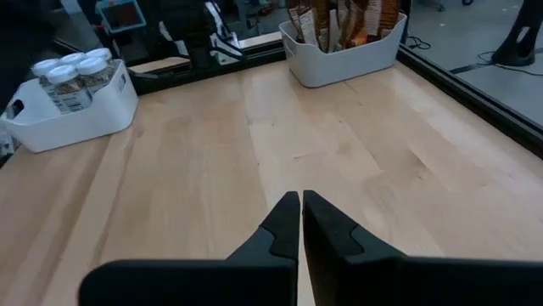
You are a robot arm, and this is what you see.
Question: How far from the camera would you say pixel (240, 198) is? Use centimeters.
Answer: 32.3

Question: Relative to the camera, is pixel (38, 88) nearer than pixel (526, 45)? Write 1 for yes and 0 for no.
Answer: 1

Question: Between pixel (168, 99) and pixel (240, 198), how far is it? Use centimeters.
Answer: 32.0

